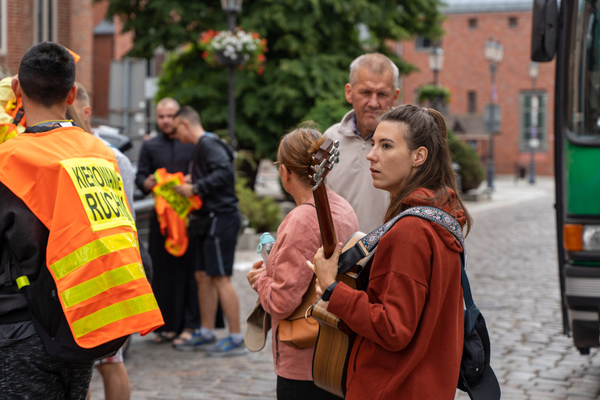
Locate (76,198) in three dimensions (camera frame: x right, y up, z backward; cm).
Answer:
(-73, 1, -256)

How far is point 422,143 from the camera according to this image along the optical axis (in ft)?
8.00

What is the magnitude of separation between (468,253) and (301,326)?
35.4ft

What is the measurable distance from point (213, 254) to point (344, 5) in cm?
1600

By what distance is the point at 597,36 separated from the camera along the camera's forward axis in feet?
17.0

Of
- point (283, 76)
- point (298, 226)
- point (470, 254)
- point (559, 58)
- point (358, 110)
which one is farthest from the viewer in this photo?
point (283, 76)

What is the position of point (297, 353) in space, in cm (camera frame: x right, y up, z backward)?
(-1, -60, -307)

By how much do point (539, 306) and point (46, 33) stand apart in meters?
16.1

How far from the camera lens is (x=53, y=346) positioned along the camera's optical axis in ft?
8.36

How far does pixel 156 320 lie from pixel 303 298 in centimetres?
61

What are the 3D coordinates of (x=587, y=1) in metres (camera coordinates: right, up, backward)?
(1.92, 1.33, -5.22)

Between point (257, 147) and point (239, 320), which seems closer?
point (239, 320)

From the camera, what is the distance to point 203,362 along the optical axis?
252 inches

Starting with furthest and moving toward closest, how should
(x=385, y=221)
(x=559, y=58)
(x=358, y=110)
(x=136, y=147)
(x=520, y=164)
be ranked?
(x=520, y=164) > (x=136, y=147) > (x=559, y=58) > (x=358, y=110) > (x=385, y=221)

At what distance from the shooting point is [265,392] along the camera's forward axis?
18.1 ft

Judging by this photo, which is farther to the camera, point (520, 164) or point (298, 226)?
point (520, 164)

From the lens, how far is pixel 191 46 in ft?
71.3

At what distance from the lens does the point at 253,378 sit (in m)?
5.90

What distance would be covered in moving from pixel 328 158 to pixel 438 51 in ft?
91.2

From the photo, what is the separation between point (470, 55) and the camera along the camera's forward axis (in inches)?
2064

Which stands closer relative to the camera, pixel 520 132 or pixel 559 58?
pixel 559 58

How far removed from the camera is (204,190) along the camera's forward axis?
6.62 meters

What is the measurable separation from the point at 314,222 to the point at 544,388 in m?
3.31
